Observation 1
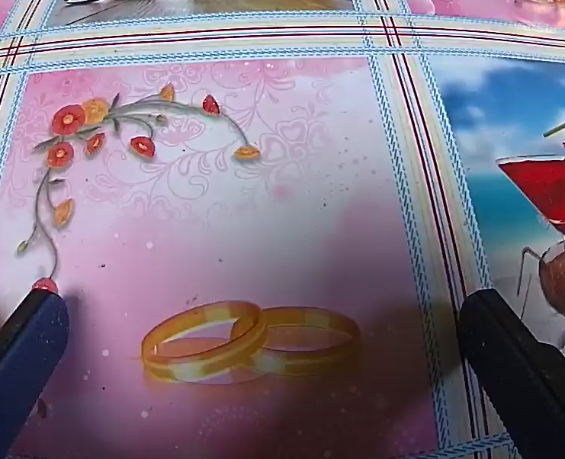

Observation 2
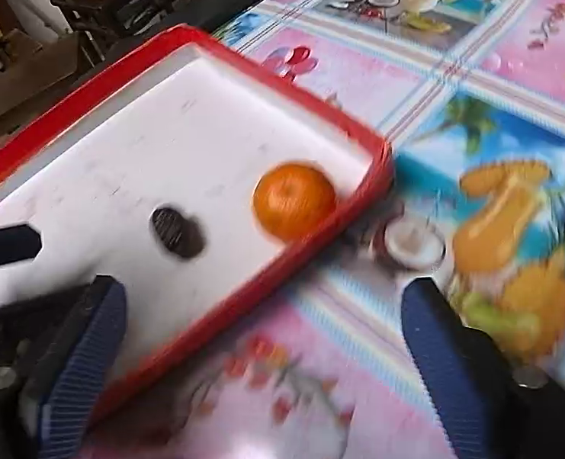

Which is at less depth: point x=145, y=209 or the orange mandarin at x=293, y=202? orange mandarin at x=293, y=202
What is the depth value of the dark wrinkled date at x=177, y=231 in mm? 215
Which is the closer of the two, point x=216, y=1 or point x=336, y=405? point x=336, y=405
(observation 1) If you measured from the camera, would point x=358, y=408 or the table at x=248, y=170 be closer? point x=358, y=408
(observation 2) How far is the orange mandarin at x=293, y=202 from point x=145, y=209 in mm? 98
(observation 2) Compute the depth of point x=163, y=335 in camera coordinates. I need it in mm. 203
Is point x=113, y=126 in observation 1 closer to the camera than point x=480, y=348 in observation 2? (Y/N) N
